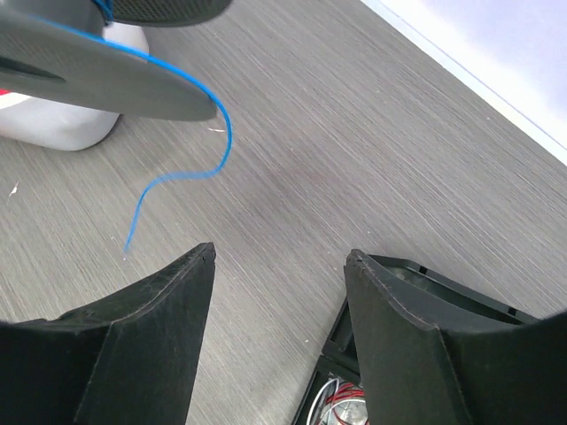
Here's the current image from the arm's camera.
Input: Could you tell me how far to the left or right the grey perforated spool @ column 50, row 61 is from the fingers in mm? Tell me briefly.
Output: For the grey perforated spool @ column 50, row 61: 83 mm to the left.
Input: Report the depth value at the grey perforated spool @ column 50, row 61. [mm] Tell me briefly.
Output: Approximately 125 mm.
